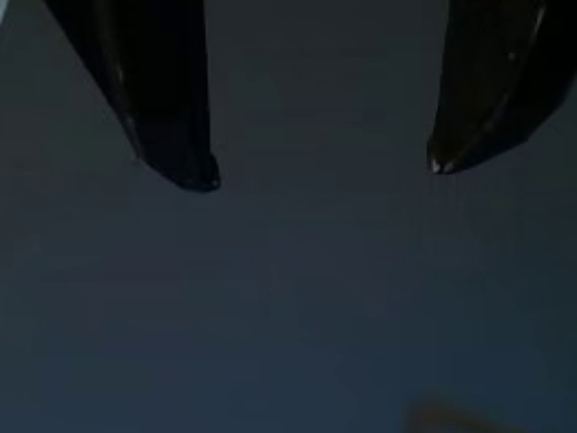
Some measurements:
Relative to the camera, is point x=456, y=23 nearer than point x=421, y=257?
yes
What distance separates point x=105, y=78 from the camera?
88 mm
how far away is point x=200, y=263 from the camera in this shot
390 mm
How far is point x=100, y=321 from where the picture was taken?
372 mm
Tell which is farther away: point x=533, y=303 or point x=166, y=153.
point x=533, y=303
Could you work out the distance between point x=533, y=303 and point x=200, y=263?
159 mm
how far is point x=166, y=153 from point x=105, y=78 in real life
12 mm
